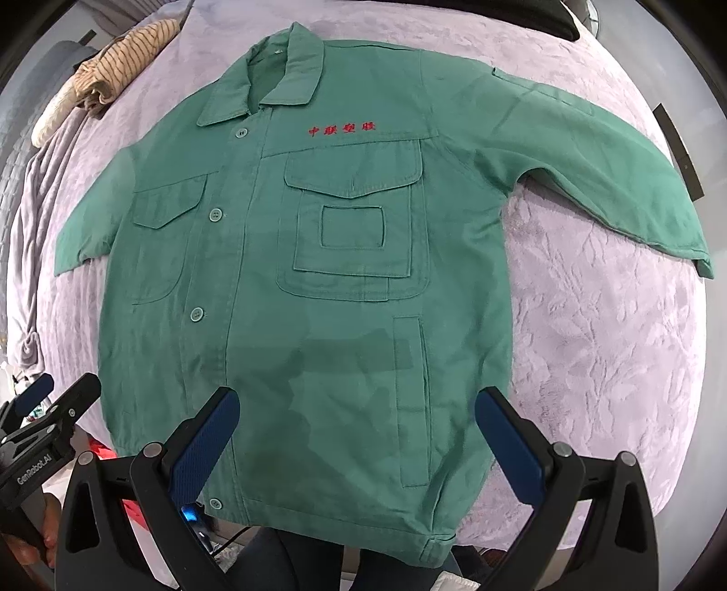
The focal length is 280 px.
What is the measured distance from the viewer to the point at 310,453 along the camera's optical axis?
0.223 meters

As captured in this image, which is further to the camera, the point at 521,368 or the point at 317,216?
the point at 317,216

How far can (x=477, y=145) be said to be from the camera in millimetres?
227

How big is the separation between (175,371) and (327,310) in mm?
190

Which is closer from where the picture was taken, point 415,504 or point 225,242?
point 415,504

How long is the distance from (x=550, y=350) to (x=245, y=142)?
0.403 m

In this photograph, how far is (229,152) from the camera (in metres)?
0.290

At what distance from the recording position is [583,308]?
0.639 ft

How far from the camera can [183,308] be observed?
26.4 centimetres

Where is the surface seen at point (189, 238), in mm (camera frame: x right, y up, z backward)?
(-199, 82, -281)

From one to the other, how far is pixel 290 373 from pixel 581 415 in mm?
277

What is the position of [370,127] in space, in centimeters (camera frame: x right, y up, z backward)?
(1.4, 19.3, -25.7)

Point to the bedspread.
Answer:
(612, 340)

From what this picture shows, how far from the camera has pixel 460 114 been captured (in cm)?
23.6

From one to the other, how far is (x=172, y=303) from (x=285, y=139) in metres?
0.228

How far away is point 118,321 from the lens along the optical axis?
0.294 meters

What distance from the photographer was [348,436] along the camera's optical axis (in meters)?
0.227
